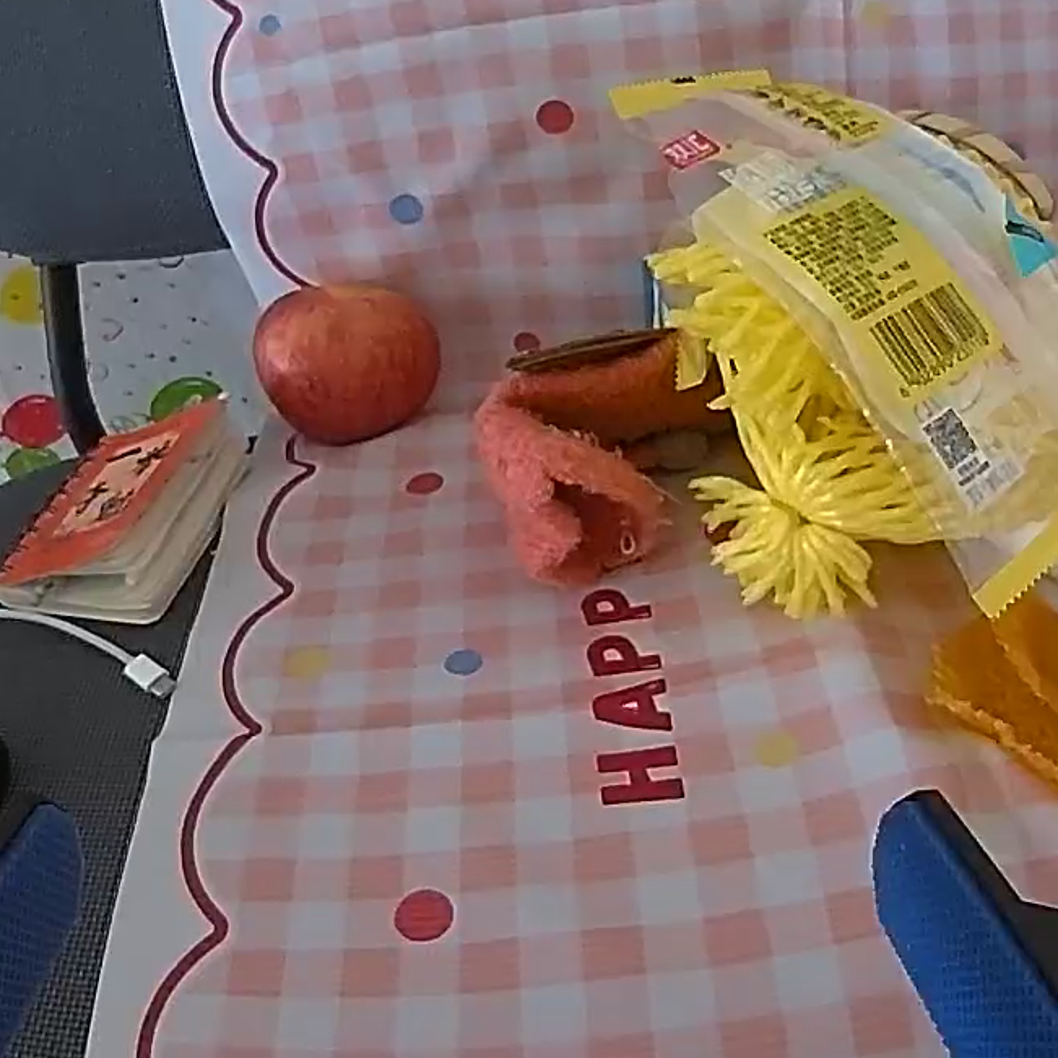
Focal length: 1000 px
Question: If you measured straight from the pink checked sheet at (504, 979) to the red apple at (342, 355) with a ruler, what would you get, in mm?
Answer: About 264 mm.

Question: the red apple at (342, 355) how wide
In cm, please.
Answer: Around 8.0 cm across.

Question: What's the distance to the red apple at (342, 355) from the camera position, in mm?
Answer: I'd say 409 mm.

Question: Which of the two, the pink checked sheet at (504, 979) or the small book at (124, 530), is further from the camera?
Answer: The small book lies farther out.

